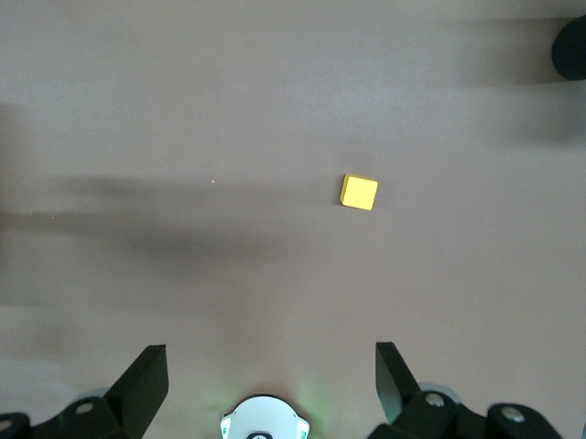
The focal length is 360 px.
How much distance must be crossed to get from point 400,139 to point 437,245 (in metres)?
0.21

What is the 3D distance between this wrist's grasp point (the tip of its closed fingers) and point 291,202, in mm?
492

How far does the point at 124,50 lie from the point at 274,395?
71.7cm

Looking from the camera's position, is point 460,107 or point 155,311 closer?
point 460,107

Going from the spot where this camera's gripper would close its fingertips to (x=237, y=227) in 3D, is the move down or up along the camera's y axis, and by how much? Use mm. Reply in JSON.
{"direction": "up", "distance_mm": 48}

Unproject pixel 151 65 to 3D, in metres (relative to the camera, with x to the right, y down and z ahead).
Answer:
(-0.244, -0.264, 0.596)

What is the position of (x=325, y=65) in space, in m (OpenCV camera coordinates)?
(0.051, -0.260, 0.590)

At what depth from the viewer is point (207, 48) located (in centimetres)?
58.8

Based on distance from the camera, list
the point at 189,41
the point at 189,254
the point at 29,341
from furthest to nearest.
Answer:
the point at 29,341 > the point at 189,254 > the point at 189,41

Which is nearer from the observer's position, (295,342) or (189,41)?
(189,41)

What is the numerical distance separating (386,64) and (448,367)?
1.959 feet

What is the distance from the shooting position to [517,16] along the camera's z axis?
56.4 centimetres

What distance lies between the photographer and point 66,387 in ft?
2.48

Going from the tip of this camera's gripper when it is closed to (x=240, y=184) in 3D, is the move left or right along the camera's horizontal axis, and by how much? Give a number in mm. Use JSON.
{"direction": "left", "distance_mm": 88}

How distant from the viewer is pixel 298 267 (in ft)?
2.22

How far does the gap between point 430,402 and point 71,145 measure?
0.71m

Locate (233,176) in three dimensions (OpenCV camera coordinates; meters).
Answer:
(-0.112, -0.081, 0.638)

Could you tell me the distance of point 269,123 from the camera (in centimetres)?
61.5

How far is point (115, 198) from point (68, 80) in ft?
0.71

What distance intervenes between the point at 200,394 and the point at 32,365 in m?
0.36

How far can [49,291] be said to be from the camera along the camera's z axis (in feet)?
2.30

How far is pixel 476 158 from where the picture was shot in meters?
0.62

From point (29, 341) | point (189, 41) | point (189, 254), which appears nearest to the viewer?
point (189, 41)

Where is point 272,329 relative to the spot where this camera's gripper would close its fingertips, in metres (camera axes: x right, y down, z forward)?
(-0.035, 0.158, 0.545)

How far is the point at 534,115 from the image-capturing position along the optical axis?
0.60 m

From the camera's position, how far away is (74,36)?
1.931 ft

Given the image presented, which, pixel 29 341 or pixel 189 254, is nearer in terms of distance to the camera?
pixel 189 254
